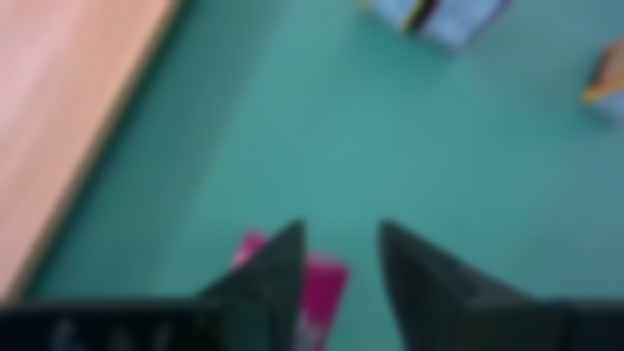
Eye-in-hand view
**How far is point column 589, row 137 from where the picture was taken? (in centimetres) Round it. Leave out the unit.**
29

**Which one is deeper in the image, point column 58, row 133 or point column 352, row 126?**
point column 352, row 126

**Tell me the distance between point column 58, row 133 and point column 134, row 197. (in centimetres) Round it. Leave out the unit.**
6

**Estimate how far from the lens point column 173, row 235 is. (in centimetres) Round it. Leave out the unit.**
23

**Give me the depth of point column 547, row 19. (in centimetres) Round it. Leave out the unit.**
29

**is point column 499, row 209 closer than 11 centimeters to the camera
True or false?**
false

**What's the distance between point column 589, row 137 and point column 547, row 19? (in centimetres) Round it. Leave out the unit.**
12

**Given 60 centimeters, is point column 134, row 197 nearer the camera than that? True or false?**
true

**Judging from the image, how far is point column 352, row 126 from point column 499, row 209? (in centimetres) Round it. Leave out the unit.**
14

